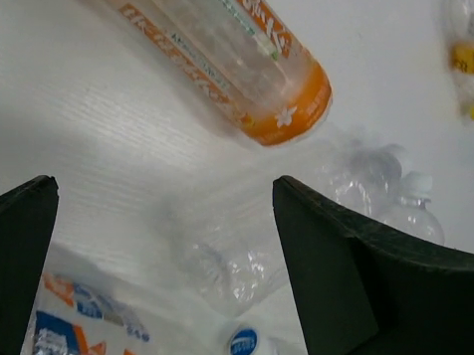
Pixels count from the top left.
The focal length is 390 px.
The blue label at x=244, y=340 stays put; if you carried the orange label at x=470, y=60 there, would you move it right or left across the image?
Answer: left
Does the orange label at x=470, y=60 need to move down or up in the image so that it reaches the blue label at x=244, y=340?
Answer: down
